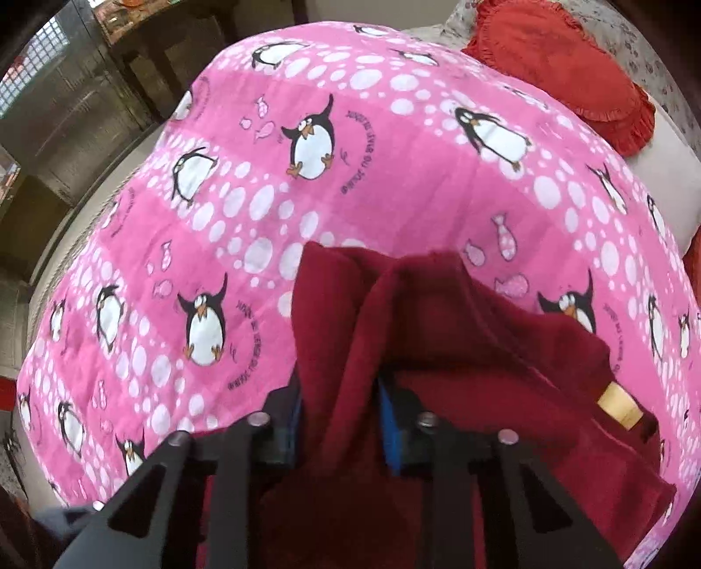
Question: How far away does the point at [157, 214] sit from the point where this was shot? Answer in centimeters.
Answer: I'd say 18.1 centimeters.

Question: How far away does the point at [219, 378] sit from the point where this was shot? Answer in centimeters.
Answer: I'd say 15.2 centimeters.

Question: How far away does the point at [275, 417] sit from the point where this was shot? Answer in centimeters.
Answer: I'd say 7.8 centimeters.

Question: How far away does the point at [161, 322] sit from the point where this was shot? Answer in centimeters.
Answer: I'd say 16.2 centimeters.

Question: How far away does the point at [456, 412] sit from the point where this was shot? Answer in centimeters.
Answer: I'd say 9.7 centimeters.

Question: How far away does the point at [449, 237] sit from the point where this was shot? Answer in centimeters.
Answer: I'd say 12.2 centimeters.

